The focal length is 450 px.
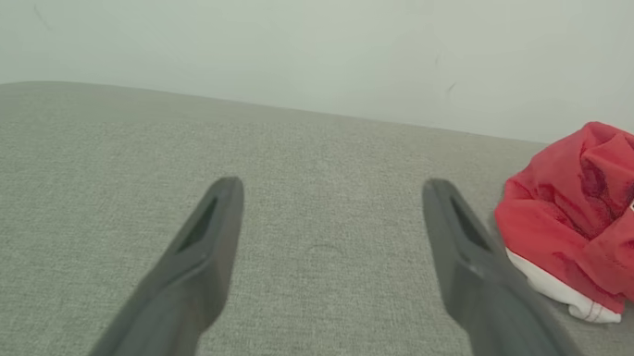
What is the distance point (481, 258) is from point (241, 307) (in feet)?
0.587

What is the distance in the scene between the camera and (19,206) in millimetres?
282

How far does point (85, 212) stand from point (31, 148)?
10.3 cm

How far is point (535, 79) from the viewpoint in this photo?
26.00 inches

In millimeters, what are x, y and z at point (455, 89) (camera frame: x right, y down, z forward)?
(209, -133, 665)

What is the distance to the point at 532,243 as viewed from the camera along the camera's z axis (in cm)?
28.5

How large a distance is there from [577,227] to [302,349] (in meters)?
0.201

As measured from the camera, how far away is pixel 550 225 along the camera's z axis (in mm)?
294

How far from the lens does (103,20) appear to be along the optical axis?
1.987ft

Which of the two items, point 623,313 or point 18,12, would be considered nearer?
point 623,313

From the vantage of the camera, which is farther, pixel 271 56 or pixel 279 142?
pixel 271 56

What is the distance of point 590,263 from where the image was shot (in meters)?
0.264

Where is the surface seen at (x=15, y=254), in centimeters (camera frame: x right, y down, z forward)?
(-16.9, 4.3, 24.9)

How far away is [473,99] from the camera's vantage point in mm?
674

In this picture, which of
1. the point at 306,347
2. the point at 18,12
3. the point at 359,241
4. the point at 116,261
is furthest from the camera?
the point at 18,12

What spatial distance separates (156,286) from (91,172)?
0.920 feet

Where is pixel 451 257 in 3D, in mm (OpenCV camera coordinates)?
(26, 15, 86)

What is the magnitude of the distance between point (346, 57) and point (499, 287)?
594mm

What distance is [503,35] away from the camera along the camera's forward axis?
24.77 inches

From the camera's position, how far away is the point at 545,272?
27.2 cm

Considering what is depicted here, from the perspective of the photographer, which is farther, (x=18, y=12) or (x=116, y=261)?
(x=18, y=12)

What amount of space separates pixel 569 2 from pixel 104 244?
65.2 cm

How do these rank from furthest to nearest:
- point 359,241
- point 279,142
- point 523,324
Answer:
point 279,142 > point 359,241 > point 523,324
